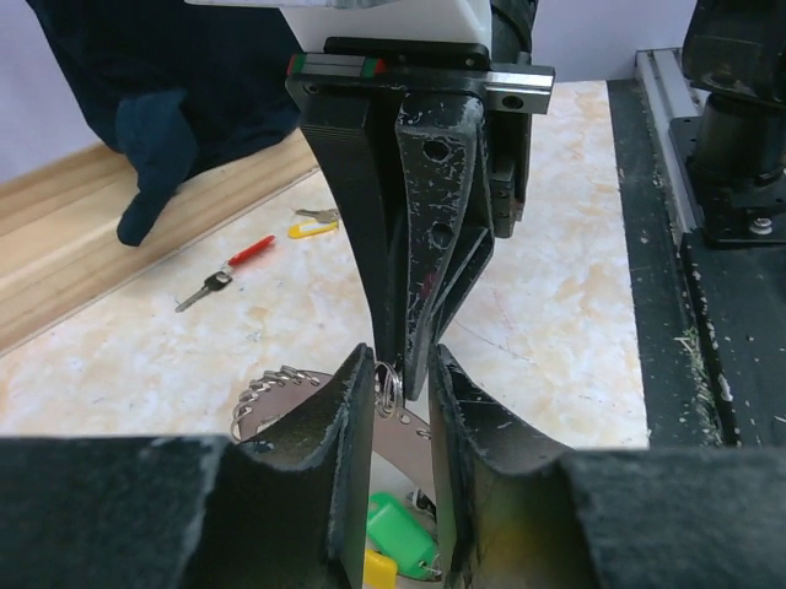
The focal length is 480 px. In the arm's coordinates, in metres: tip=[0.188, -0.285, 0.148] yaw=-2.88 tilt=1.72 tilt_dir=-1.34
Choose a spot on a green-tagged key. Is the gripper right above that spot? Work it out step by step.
Green-tagged key: pixel (394, 530)
Spot straight below the gripper: (463, 535)
Error right in the image ≈ -0.031 m
Error up in the image ≈ 0.000 m
Image right, in the arm's axes = (cos(yaw), sin(yaw)) = (cos(-2.88), sin(-2.88)) = (-0.966, -0.259)
Image up, in the arm's axes = (-sin(yaw), cos(yaw)) = (0.259, -0.966)
Move = error right × image right + error up × image up = -0.031 × (-0.966, -0.259) + 0.000 × (0.259, -0.966) = (0.030, 0.008) m
Goal = tip + move = (0.188, -0.285) + (0.030, 0.008) = (0.218, -0.277) m
Length of the move = √(0.030² + 0.008²) = 0.031 m
Lined up (within 0.02 m)? 0.031 ≥ 0.02, so no
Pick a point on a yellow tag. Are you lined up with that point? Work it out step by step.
Yellow tag: pixel (381, 569)
Spot straight below the gripper: (463, 535)
Error right in the image ≈ -0.036 m
Error up in the image ≈ -0.019 m
Image right, in the arm's axes = (cos(yaw), sin(yaw)) = (cos(-2.88), sin(-2.88)) = (-0.966, -0.259)
Image up, in the arm's axes = (-sin(yaw), cos(yaw)) = (0.259, -0.966)
Move = error right × image right + error up × image up = -0.036 × (-0.966, -0.259) + (-0.019) × (0.259, -0.966) = (0.030, 0.028) m
Goal = tip + move = (0.188, -0.285) + (0.030, 0.028) = (0.218, -0.257) m
Length of the move = √(0.030² + 0.028²) = 0.041 m
Lined up (within 0.02 m)? 0.041 ≥ 0.02, so no
